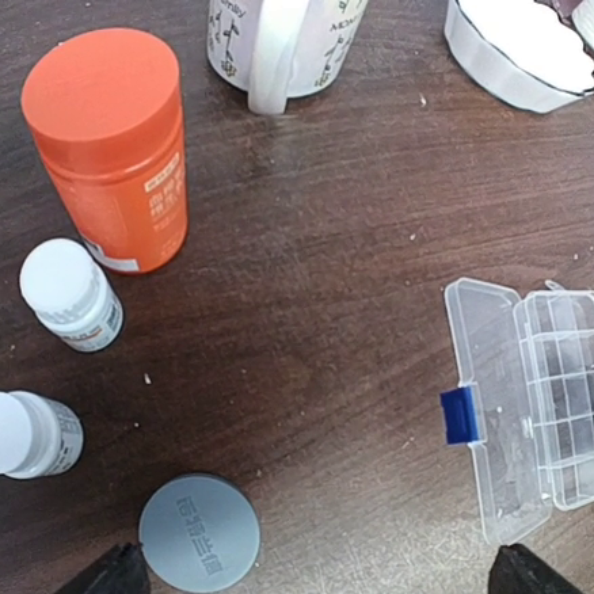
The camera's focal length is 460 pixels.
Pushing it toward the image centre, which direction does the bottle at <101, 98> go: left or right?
right

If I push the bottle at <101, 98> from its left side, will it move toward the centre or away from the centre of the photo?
toward the centre

